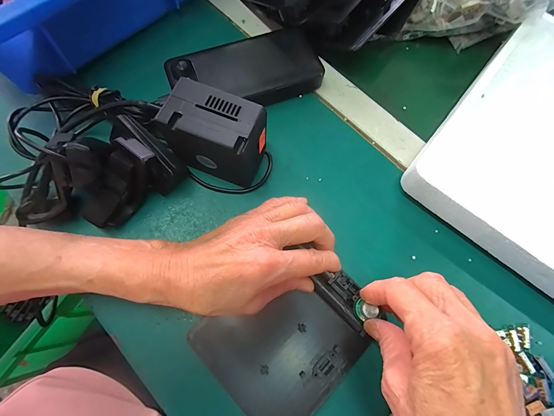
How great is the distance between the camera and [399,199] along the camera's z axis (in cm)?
27.2

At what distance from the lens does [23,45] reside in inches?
9.04

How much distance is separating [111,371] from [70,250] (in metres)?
0.242

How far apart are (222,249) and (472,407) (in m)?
0.160

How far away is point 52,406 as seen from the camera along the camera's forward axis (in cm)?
30.1

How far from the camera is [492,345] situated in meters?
0.140

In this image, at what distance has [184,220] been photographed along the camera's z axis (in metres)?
0.255

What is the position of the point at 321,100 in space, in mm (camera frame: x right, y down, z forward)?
(48, -118, 310)

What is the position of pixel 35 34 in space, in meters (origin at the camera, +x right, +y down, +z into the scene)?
(-0.203, -0.146, 0.231)

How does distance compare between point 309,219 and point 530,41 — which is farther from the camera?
point 530,41

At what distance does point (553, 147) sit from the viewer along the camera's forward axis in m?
0.301

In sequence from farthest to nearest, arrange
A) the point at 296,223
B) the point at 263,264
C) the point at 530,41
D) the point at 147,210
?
the point at 530,41, the point at 147,210, the point at 296,223, the point at 263,264

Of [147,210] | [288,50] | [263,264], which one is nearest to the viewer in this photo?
[263,264]

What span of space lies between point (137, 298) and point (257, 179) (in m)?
0.143

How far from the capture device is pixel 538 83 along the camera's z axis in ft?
1.068

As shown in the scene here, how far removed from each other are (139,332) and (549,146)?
0.440m

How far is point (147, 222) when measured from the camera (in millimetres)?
253

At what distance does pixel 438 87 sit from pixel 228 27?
0.283 metres

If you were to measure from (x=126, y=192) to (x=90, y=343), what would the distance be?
308 mm

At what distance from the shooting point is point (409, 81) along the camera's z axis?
1.234 feet

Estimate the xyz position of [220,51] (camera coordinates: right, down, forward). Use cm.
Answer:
(-6.0, -16.4, 29.3)

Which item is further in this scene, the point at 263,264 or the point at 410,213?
the point at 410,213

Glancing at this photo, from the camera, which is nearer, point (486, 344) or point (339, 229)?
point (486, 344)
